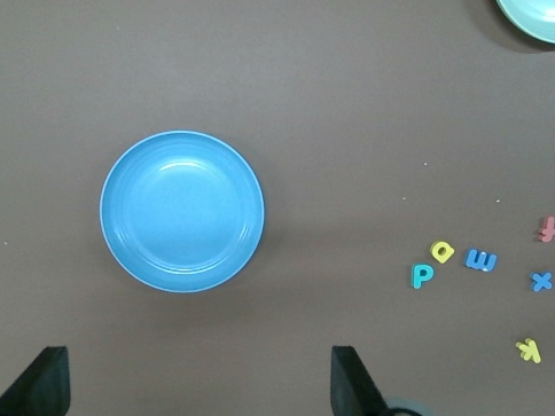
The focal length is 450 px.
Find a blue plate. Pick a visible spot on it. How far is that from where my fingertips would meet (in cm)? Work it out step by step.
Where the fingertips would meet: pixel (201, 356), depth ~ 16.4 cm
Blue plate: pixel (181, 195), depth ~ 55.1 cm
Forward = object depth - fingertip depth = 55.1 - 16.4 = 38.7 cm
Right of the fingertips ~ -4.9 cm
Down from the fingertips ~ -5.4 cm
Total distance = sqrt(forward**2 + right**2 + down**2) = sqrt(38.7**2 + (-4.9)**2 + (-5.4)**2) = 39.4 cm
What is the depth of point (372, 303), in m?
0.577
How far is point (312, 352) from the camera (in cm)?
58.2
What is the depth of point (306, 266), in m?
0.570
